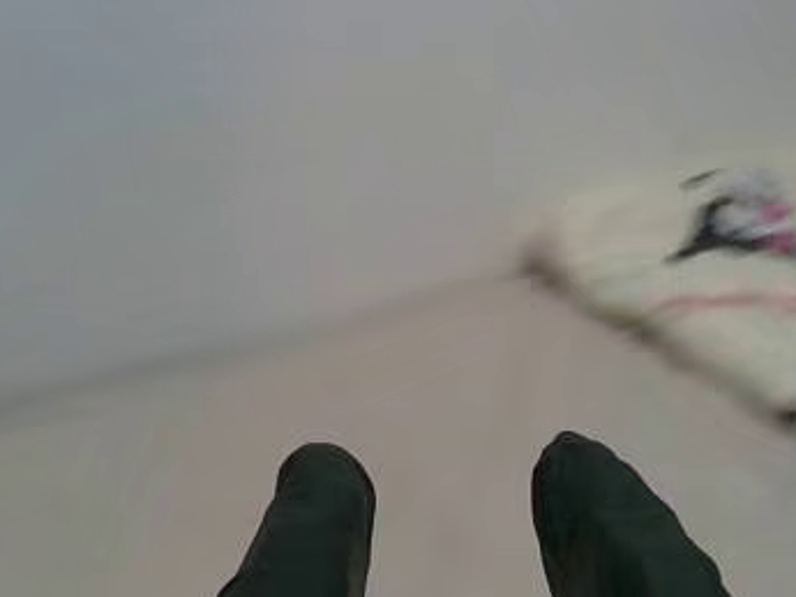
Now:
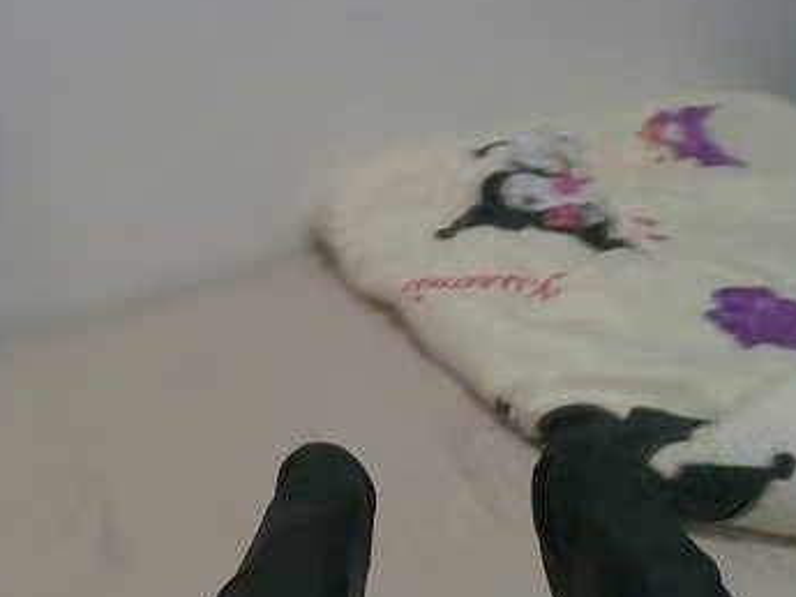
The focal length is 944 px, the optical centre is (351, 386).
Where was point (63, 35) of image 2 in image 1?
[342, 59]
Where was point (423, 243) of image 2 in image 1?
[657, 265]
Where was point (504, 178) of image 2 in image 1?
[716, 208]
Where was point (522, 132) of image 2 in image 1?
[724, 166]
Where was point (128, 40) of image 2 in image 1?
[397, 66]
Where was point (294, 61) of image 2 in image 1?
[534, 91]
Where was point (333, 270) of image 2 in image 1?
[557, 290]
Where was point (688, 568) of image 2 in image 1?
on the gripper
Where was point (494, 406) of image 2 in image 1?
[780, 415]
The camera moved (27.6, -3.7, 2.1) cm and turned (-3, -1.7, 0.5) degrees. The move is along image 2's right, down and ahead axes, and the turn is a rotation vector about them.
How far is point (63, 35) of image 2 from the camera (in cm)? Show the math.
Match in image 1: (342, 59)
Lens distortion: small
With the camera's turn undone = (342, 59) rotated by (3, 1.7, -0.5) degrees = (367, 2)
Disparity in x = 367 - 63 = 304 px
Pixels from centre = 367 - 351 = 16 px
Depth = (focal length * move right - pixels from centre * move ahead) / disparity = (944 * 27.6 - 16 * 2.1) / 304 = (26054.4 - 33.6) / 304 = 26020.8 / 304 = 85.6 cm
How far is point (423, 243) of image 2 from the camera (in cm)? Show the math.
Match in image 1: (657, 265)
Lens distortion: small
With the camera's turn undone = (657, 265) rotated by (3, 1.7, -0.5) degrees = (690, 210)
Disparity in x = 690 - 423 = 267 px
Pixels from centre = 690 - 351 = 339 px
Depth = (focal length * move right - pixels from centre * move ahead) / disparity = (944 * 27.6 - 339 * 2.1) / 267 = (26054.4 - 711.9) / 267 = 25342.5 / 267 = 94.9 cm
